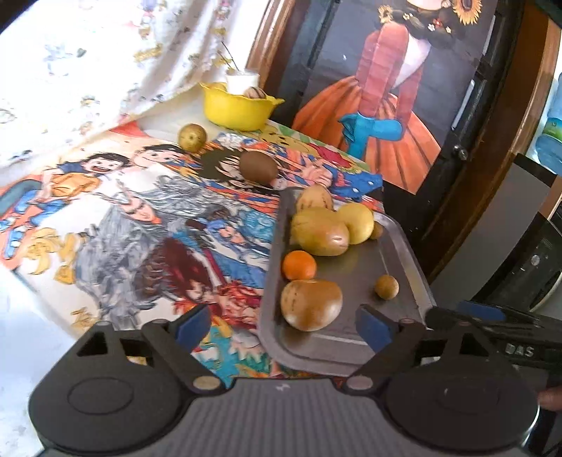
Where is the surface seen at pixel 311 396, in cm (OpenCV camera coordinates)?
(0.6, 3.5, 5.2)

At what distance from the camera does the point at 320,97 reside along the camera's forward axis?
0.849 m

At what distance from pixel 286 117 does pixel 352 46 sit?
382 mm

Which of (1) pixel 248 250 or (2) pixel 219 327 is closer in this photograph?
(2) pixel 219 327

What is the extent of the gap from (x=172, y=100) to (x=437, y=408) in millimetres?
657

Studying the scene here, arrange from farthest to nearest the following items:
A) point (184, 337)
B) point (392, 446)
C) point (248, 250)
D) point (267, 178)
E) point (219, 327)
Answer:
point (267, 178)
point (248, 250)
point (219, 327)
point (184, 337)
point (392, 446)

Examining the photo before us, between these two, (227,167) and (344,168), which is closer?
(227,167)

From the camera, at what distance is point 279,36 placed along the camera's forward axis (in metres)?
0.574

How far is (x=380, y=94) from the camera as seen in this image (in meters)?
0.803

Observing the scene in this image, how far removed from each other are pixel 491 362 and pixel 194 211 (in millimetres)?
286

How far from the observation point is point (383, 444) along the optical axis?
36 mm

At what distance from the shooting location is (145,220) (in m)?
0.234

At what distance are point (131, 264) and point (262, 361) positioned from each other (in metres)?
0.129

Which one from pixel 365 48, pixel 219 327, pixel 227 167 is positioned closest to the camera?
pixel 219 327

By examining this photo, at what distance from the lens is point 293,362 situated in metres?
0.170

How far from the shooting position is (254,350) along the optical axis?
18.1cm

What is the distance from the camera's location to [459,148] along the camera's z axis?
838mm

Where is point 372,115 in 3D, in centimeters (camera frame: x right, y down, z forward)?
(33.4, -48.4, 85.7)

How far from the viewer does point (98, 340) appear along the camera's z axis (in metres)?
0.073

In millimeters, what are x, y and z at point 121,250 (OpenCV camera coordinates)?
(-138, 6, 192)

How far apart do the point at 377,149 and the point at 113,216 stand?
95.6cm

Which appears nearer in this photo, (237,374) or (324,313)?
(237,374)

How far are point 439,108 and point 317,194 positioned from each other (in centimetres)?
86.1
